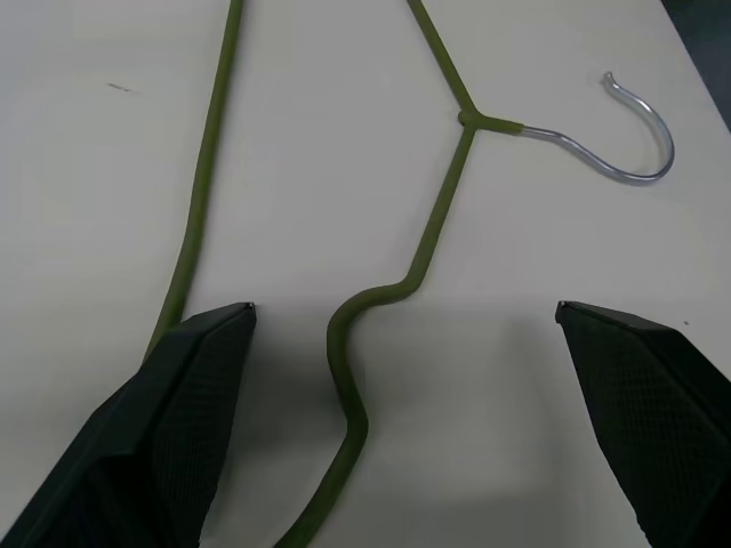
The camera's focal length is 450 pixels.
Any idea how far the surface at (354, 324) is from the surface at (366, 230)?
=> My estimate is 2.7 cm.
Any idea how far the surface at (377, 244) is from the surface at (340, 404)?
=> My estimate is 4.3 cm.
Any idea how far the surface at (166, 348) is from the surface at (587, 82)?
=> My estimate is 18.2 cm.
Which one is closer to the lens, the surface at (166, 348) or the surface at (340, 404), in this image?
=> It looks like the surface at (166, 348) is nearer.
Depth comparison between the surface at (430, 120) and the surface at (354, 324): which is farther?
=> That would be the surface at (430, 120).
If I'm looking through this camera, how far away is the surface at (377, 244)?
=> Approximately 12.1 cm.
